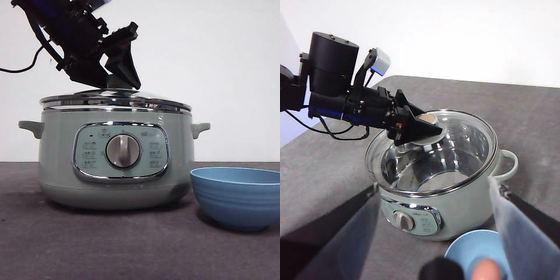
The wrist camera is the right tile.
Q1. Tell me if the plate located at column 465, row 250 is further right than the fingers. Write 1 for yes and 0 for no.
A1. 1

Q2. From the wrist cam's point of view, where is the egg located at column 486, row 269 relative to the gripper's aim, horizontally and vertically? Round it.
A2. For the TCP to aim directly at the egg located at column 486, row 269, the required in-plane correction is 7cm to the right and 24cm down.

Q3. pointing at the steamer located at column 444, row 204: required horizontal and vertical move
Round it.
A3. To line the gripper up with the steamer located at column 444, row 204, it should move 1cm to the right and 16cm down.

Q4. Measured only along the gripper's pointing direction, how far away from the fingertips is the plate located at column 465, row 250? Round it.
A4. Along where the gripper points, the separation between its tips and the plate located at column 465, row 250 is 20cm.

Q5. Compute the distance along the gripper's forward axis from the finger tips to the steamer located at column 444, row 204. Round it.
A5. Ignoring sideways offset, the steamer located at column 444, row 204 is ahead of the fingertips along the gripper's axis by 21cm.

